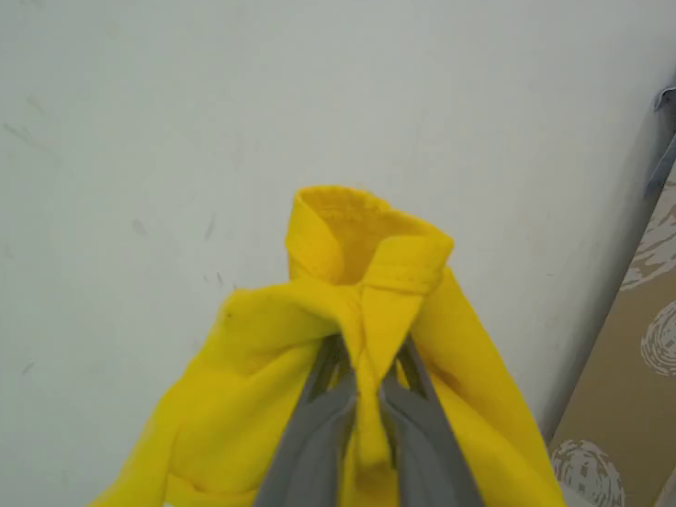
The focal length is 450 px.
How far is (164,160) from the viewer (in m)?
0.431

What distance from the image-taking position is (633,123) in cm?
87.8

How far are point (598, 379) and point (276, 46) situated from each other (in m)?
0.950

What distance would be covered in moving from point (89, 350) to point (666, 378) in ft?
3.259

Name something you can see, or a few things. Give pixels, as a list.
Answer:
- garment [366, 313]

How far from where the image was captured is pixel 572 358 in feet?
3.627

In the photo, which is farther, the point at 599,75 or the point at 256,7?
the point at 599,75

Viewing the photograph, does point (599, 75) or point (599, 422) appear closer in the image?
point (599, 75)

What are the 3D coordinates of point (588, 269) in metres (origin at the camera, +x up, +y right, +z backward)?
(-0.036, 0.565, -0.987)

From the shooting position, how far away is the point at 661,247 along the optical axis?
858mm

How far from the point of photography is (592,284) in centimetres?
102.2

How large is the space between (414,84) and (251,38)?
20.9 cm

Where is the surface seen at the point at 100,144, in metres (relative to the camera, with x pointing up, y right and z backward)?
(0.090, -0.196, -0.400)

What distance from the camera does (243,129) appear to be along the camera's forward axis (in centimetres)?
46.0

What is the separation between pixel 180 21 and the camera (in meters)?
0.403

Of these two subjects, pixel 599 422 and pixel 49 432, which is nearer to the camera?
pixel 49 432

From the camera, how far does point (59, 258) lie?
412mm

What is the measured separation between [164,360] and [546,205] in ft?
2.182
